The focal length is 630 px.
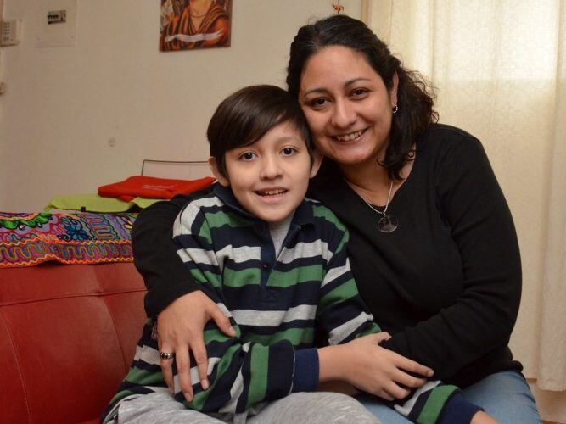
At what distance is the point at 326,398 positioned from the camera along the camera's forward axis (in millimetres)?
969

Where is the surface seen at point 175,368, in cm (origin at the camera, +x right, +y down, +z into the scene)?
(-18, 26, 105)

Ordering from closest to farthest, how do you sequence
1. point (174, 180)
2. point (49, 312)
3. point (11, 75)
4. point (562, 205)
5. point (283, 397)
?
point (283, 397)
point (49, 312)
point (562, 205)
point (174, 180)
point (11, 75)

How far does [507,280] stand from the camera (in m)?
1.15

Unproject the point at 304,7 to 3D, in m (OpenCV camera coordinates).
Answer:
(0.10, -0.94, 2.88)

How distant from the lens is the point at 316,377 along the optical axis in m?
1.06

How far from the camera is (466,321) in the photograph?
1.12 metres

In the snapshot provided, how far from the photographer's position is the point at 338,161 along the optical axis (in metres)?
1.31

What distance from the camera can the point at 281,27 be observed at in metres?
2.95

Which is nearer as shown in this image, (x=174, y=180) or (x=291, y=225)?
(x=291, y=225)

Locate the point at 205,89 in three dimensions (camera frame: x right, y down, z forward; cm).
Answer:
(-38, -61, 314)

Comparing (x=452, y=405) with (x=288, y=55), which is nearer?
(x=452, y=405)

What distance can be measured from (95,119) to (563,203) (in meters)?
2.42

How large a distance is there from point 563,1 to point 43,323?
2069mm

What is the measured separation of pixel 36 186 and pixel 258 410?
3033 millimetres

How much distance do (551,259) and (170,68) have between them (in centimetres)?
203

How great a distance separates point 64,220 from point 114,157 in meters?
1.89

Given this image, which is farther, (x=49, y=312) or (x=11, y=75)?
(x=11, y=75)

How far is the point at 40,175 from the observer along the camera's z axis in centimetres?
368

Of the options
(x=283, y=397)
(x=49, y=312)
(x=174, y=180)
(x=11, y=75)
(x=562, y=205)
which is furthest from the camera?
(x=11, y=75)

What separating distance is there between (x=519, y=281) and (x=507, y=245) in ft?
0.24

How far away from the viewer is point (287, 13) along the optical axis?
2.93 meters

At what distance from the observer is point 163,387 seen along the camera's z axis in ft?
3.59
